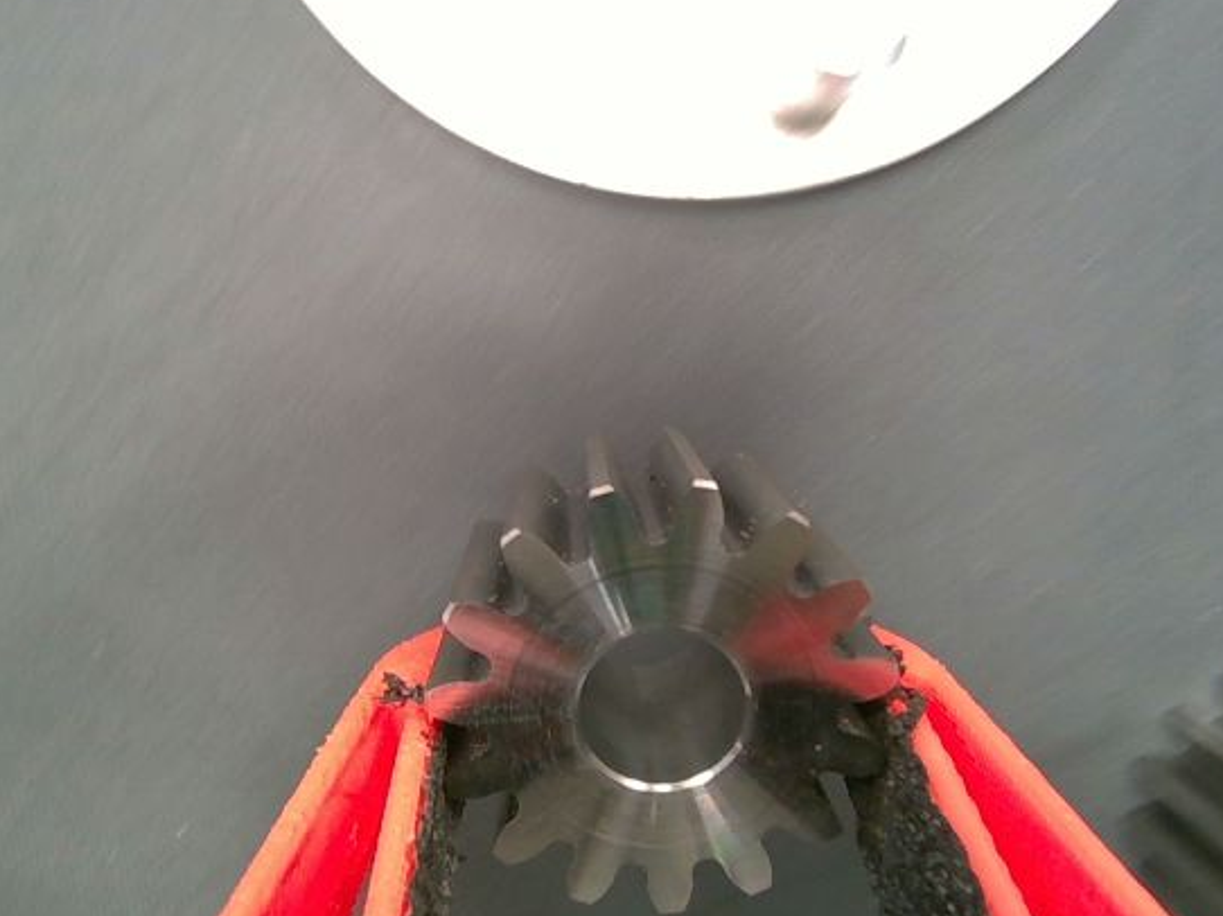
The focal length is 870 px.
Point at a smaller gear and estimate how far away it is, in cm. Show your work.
Location: (664, 673)
Opposite edges: (517, 505), (767, 831)
Apparent size = √((767 − 517)² + (831 − 505)²) = 411 px
True size ≈ 3.7 cm
Distance = focal length × true size / apparent size = 870 × 3.7 / 411 = 7.8 cm
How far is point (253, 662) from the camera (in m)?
0.14
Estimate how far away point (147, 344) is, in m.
0.13
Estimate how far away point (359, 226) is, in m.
0.13
